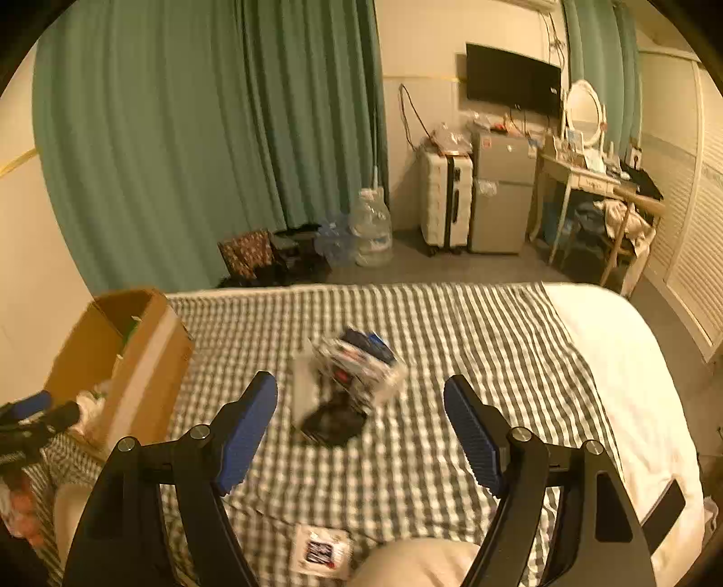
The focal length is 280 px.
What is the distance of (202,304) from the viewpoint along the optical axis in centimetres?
50.4

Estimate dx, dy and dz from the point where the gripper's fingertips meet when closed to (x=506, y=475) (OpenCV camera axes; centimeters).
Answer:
(3.9, 1.1, -7.1)

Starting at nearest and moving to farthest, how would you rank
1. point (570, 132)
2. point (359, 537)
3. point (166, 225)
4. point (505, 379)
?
point (359, 537) < point (505, 379) < point (166, 225) < point (570, 132)

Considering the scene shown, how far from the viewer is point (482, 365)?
0.361m

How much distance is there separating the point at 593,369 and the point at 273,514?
477mm

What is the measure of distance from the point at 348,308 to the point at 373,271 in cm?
111.6

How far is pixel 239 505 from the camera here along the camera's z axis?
24.1 cm

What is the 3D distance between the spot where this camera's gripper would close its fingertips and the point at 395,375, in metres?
0.208

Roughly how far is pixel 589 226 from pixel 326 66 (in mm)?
1842

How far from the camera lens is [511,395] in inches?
12.76

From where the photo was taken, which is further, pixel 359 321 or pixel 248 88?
pixel 248 88

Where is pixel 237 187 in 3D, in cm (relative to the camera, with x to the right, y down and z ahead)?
(-76.9, -71.9, 150.0)

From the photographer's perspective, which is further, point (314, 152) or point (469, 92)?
point (314, 152)

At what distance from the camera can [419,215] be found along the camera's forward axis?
1855mm

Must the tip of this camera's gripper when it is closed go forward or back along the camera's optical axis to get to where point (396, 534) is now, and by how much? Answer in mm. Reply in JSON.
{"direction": "forward", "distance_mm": 82}

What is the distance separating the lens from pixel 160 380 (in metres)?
0.316

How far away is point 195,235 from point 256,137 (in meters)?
0.920

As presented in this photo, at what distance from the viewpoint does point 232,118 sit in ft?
4.229

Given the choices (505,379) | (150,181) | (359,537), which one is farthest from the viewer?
(150,181)

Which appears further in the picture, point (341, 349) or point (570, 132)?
point (570, 132)

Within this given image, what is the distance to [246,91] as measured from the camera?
133.5 cm

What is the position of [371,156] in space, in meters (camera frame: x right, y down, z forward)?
(0.065, -0.982, 1.684)

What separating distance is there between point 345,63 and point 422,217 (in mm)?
1171

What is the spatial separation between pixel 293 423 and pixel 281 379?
7.4cm

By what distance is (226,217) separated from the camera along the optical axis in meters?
1.418

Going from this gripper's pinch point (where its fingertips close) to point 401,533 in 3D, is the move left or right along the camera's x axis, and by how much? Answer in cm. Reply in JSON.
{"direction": "right", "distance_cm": 4.0}

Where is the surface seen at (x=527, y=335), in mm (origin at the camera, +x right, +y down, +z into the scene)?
(265, 52, 387)
